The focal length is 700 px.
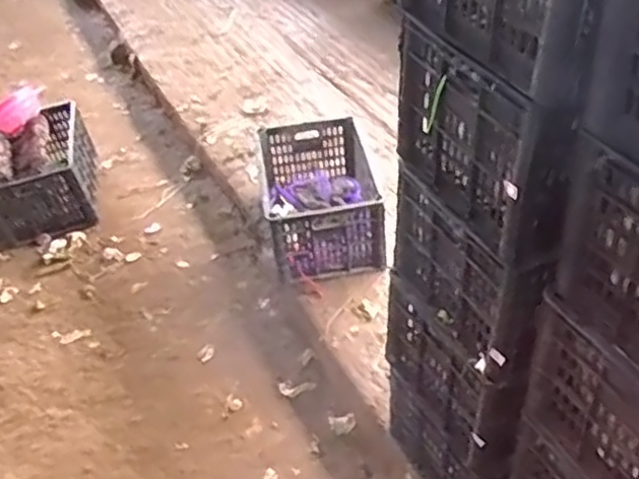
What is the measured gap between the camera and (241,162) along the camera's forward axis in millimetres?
2300

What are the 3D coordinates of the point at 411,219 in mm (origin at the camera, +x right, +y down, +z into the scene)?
(145, -31, 1089)

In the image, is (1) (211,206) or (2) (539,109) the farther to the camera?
(1) (211,206)

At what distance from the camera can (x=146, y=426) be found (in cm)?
166.0

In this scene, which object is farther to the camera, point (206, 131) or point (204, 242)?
point (206, 131)

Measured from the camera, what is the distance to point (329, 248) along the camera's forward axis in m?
1.816

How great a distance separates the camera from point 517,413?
3.273 ft

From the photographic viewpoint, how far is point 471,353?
1.069 metres

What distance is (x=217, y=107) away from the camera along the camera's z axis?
265.8 centimetres

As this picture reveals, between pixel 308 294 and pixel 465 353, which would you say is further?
pixel 308 294

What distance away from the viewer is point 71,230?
210.5 centimetres

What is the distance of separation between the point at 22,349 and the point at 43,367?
0.068m

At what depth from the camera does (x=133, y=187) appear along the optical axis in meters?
2.259

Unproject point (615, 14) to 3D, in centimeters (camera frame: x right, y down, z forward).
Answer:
(26.3, -20.1, 60.8)

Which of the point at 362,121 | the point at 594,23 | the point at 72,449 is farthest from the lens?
the point at 362,121

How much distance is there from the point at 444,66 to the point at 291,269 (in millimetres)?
1007

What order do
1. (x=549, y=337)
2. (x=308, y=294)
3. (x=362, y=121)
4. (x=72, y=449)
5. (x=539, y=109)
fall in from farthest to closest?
(x=362, y=121) → (x=308, y=294) → (x=72, y=449) → (x=549, y=337) → (x=539, y=109)

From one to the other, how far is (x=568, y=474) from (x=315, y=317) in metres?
0.935

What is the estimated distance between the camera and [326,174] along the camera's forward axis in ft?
6.802

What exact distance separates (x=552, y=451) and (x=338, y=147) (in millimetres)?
1264

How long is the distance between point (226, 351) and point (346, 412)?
37.7 cm

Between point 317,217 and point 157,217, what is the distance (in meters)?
0.655

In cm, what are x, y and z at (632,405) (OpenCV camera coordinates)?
(36.0, 19.1, 78.5)
